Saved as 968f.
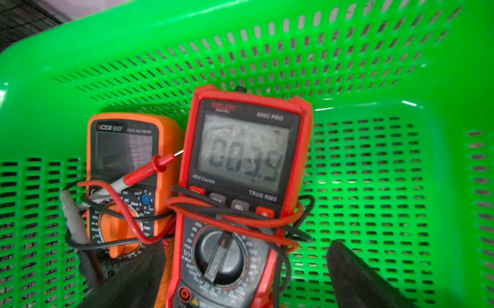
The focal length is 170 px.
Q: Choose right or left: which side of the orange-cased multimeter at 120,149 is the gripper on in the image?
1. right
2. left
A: 1
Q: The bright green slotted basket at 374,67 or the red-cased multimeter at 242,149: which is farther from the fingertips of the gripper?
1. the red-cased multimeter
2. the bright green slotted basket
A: 2
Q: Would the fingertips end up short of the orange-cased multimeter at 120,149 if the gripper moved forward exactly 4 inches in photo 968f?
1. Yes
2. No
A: 2
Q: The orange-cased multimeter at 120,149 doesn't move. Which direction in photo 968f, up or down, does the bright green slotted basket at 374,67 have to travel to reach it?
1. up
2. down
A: 2
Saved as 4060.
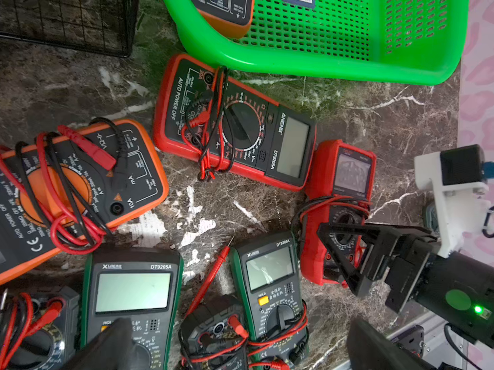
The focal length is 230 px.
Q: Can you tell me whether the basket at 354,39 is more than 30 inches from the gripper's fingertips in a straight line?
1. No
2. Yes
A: 1
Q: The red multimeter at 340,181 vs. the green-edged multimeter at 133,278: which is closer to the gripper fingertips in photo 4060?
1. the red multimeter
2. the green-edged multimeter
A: 2
